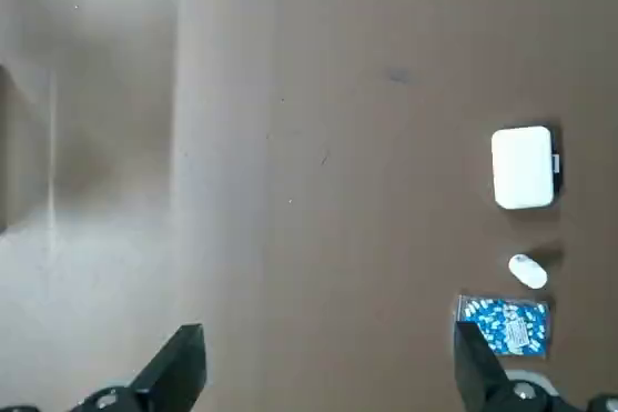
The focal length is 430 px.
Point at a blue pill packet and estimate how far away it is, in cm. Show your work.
Position in the image: (514, 327)
Edge pixels: (501, 355), (505, 299)
Apparent size = √((505 − 501)² + (355 − 299)²) = 56 px
Physical size ≈ 8.2 cm
Distance = focal length × physical size ÷ apparent size = 430 × 8.2 ÷ 56 = 63.0 cm
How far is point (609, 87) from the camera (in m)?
0.600
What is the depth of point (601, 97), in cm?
60.1
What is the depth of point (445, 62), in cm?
59.1
